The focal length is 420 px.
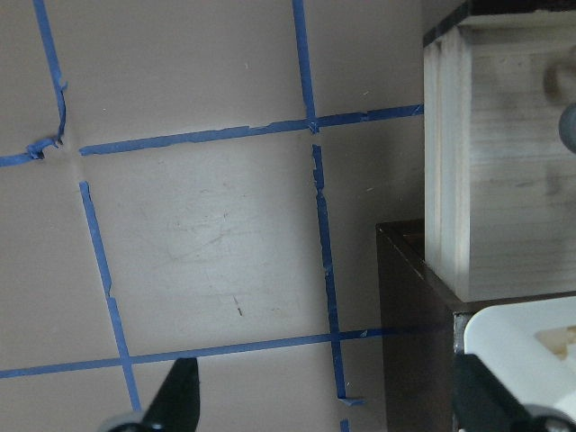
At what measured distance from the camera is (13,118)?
0.414 meters

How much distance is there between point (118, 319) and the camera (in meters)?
0.466

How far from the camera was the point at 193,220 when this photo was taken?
44.0 centimetres

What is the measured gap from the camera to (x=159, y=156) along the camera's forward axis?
1.390ft

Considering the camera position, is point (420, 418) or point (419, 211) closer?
point (420, 418)

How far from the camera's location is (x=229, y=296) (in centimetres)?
46.0

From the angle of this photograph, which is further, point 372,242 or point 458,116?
point 372,242

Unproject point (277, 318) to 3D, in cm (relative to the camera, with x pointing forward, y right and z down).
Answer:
(46.7, -1.4, 11.2)

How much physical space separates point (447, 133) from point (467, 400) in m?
0.188

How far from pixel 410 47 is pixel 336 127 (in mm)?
103

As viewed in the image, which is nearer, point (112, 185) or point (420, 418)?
point (420, 418)

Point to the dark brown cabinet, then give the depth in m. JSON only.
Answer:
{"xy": [415, 306], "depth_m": 0.323}

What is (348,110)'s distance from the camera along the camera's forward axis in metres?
0.415

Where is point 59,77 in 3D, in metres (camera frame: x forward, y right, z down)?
(0.405, -0.224, -0.136)

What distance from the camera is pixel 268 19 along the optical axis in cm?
39.4

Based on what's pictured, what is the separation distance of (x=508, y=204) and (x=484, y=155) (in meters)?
0.042

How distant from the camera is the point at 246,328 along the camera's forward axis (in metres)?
0.470

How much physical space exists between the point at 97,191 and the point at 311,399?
335 mm
